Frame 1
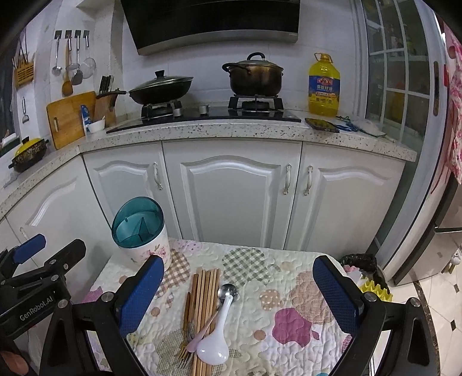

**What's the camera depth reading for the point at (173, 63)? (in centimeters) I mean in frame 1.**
90.2

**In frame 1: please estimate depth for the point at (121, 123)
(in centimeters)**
94.5

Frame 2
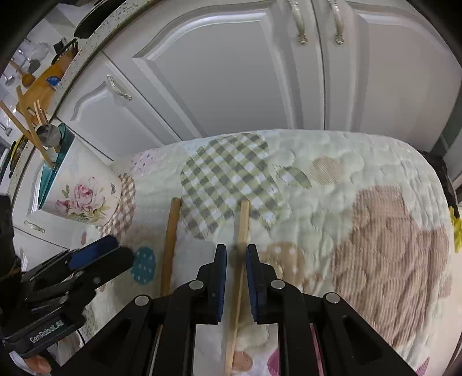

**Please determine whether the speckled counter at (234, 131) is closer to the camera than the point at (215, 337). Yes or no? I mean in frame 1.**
no

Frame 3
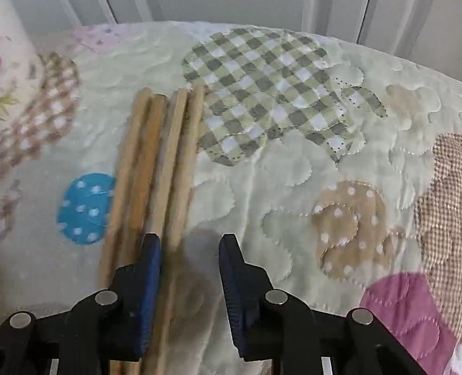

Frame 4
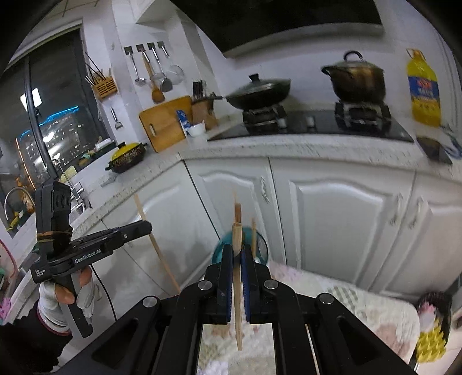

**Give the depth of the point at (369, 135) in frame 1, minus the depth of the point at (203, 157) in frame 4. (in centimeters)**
-20.5

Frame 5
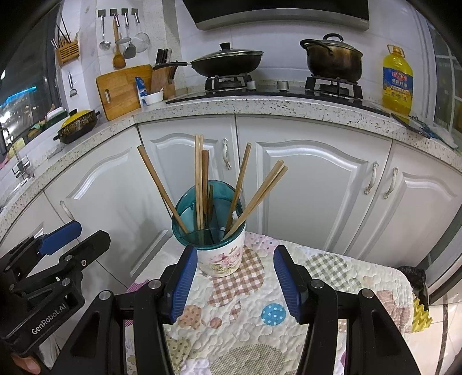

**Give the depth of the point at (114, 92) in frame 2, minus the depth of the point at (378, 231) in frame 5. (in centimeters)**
-12.9

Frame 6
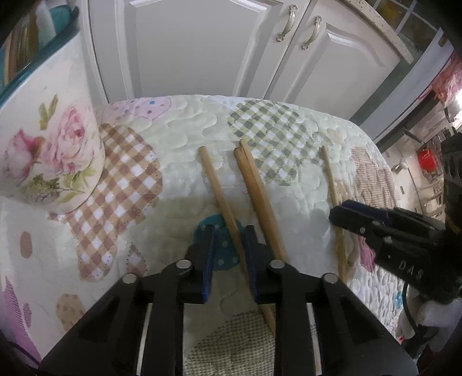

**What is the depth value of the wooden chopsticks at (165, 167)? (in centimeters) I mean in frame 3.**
14.8

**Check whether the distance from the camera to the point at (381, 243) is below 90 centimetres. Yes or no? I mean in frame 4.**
yes

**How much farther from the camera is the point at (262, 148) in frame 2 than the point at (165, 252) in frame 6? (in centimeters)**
5.0

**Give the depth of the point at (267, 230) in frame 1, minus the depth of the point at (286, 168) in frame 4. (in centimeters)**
18.2

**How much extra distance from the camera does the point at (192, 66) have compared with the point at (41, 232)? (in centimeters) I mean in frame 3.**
3.7

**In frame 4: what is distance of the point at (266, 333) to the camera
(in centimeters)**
30.2

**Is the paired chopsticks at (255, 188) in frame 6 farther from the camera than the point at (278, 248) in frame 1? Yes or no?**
no

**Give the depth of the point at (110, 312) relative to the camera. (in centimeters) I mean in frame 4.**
58.8

